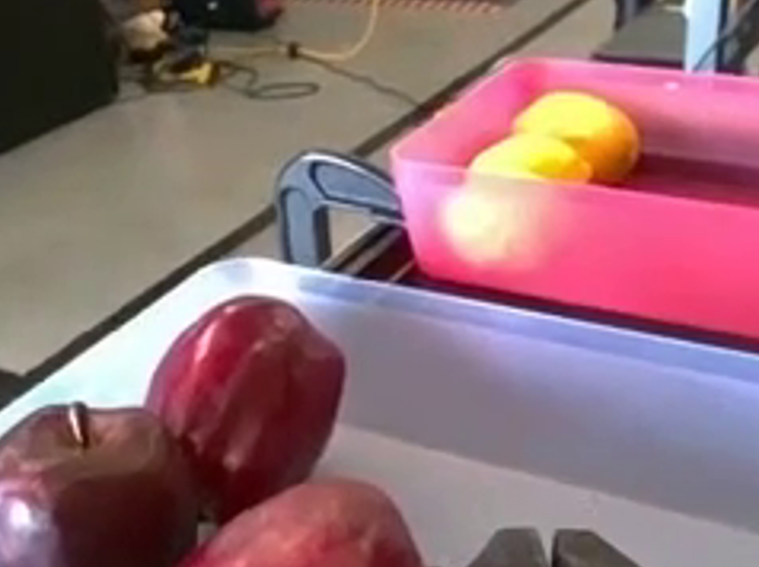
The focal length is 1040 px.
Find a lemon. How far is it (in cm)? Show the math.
Location: (575, 119)
Edge pixels: (535, 100), (633, 160)
Size in the image = √((633 - 535)² + (160 - 100)²) = 115 px
Actual size ≈ 7.0 cm
Depth = focal length × actual size / size in the image = 1040 × 7.0 / 115 = 63.3 cm
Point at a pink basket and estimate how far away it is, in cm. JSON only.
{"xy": [754, 237], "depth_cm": 44.6}
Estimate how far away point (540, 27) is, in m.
4.190
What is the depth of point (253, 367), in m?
0.365
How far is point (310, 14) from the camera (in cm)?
455.9
